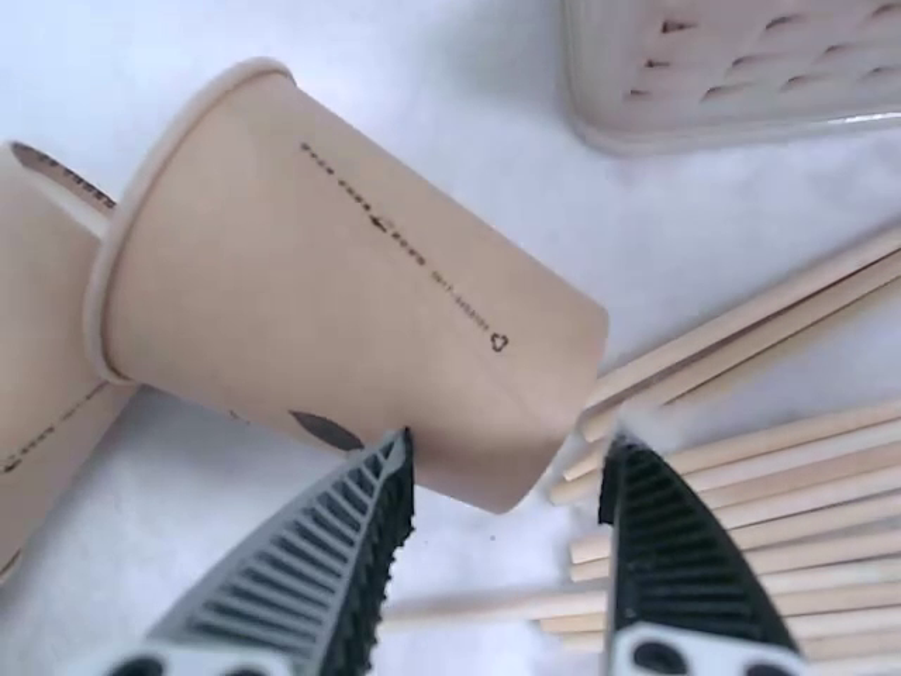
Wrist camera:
the brown paper cup at pixel (286, 280) width (real): 5.8 cm.
the brown paper cup at pixel (286, 280) longest dimension: 8.9 cm.
distance from camera to the brown paper cup at pixel (286, 280): 11.1 cm.
